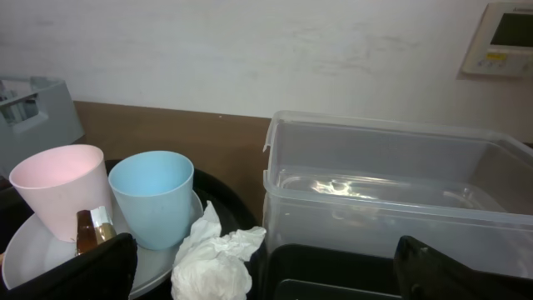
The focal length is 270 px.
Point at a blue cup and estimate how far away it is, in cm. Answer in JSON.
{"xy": [151, 178], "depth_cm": 29.4}
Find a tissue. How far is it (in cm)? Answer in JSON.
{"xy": [210, 277], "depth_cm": 22.1}
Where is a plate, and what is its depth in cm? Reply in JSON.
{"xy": [37, 252], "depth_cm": 26.9}
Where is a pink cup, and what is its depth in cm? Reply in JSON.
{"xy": [47, 174], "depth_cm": 27.7}
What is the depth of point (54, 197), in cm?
24.1
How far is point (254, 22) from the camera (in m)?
0.530
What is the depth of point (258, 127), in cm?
57.7
